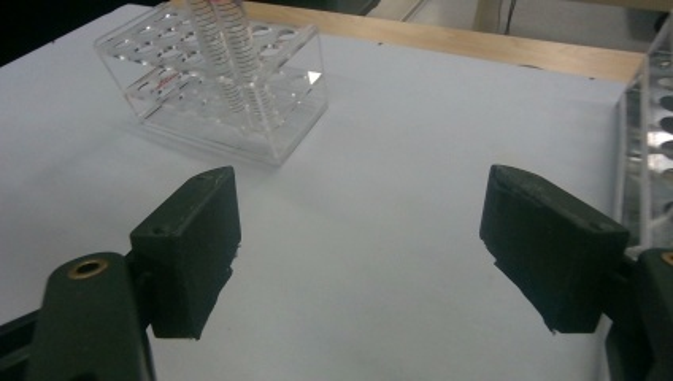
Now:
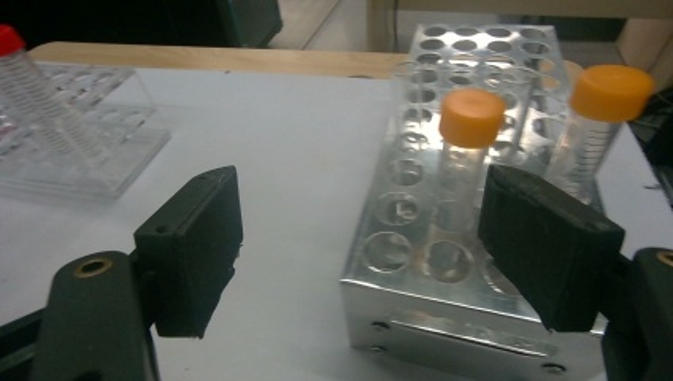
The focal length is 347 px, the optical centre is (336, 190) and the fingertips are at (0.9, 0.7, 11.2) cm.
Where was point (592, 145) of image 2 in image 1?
out of view
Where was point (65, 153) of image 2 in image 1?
[237, 111]
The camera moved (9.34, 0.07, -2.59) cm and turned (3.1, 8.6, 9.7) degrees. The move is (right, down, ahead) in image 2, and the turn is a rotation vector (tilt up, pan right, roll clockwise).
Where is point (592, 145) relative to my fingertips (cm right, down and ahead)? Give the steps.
In image 1: out of view, so can't triangulate
Estimated depth: about 12.6 cm
Right of the camera = (x - centre x) * depth / focal length = (592 - 336) * 12.6 / 347 = 9.3 cm
Down from the camera = (y - centre y) * depth / focal length = (145 - 190) * 12.6 / 347 = -1.6 cm
Offset = (right, down, depth) - fingertips = (9.3, -1.6, 12.6) - (0.9, 0.7, 11.2) = (8.4, -2.3, 1.4) cm
Between the fingers? no
